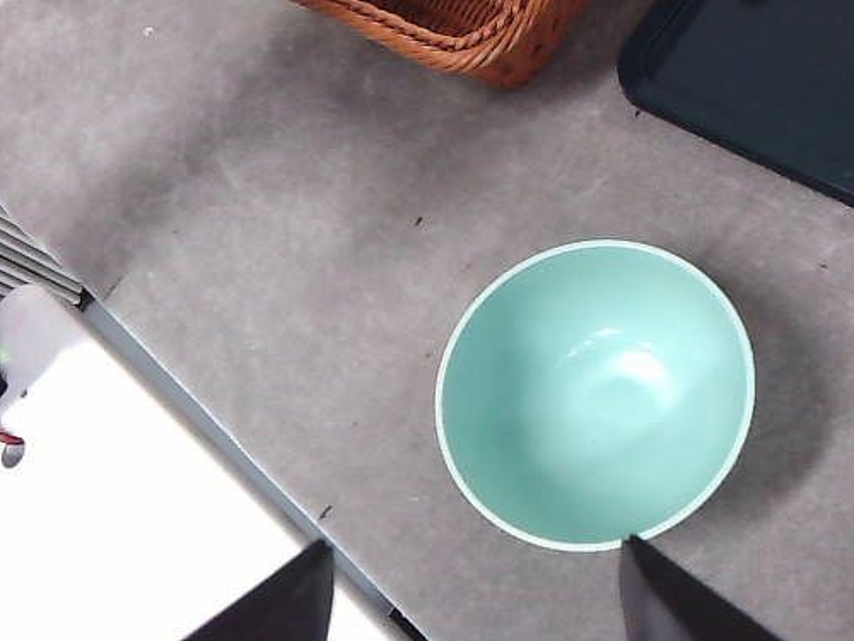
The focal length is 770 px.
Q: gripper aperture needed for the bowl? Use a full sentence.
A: Measured across, the bowl comes to 114 mm.
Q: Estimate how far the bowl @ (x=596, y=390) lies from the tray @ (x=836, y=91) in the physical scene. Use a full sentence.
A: As the crow flies, the tray to the bowl is 166 mm.
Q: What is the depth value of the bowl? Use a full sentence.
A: Seen from the camera, the bowl lies at a depth of 336 mm.
